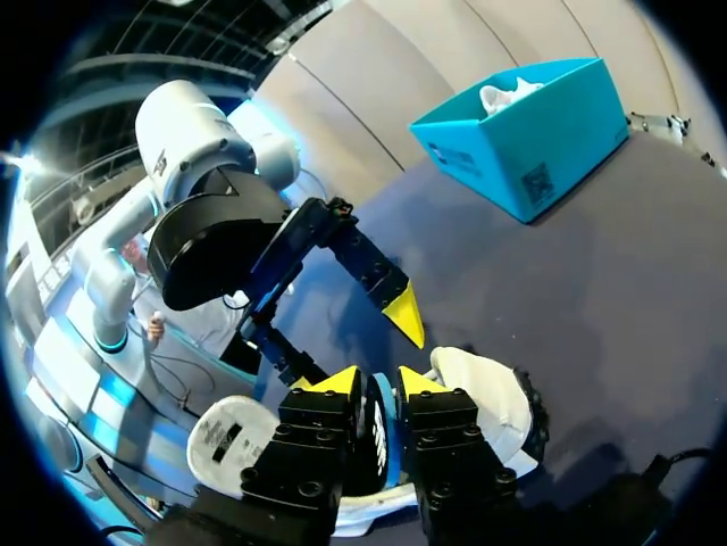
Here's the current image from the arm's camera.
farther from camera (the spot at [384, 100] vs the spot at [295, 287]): The spot at [384, 100]
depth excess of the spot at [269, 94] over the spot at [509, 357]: 1.13 metres
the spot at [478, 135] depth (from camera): 0.20 metres
